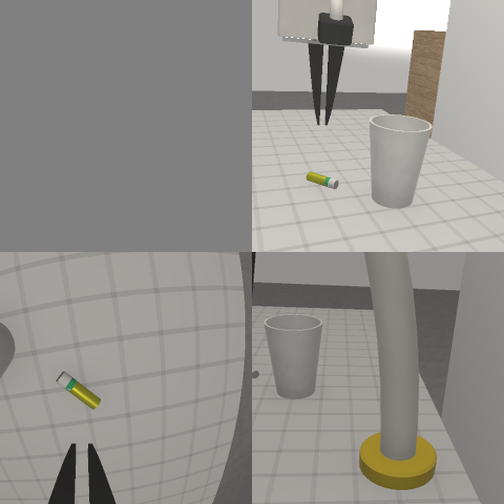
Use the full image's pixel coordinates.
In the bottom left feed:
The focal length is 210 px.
Camera-to-battery seen at 77,390 range?
a) 0.10m
b) 0.21m
b
How far away from the viewer does the surface at 173,306 sit?
a) 0.21m
b) 0.15m
a
Please give distance of the battery seen at 77,390 from the surface at 159,381.
a) 0.03m
b) 0.05m
c) 0.09m
d) 0.02m
c
What's farther from the viewpoint: the surface at 229,428 or the surface at 159,381?
a) the surface at 159,381
b) the surface at 229,428
b
The surface at 133,501 and the surface at 158,270: which of them is farther from the lens?
a) the surface at 133,501
b) the surface at 158,270
a
How far does the camera sit from the surface at 170,310?
a) 0.21m
b) 0.11m
a
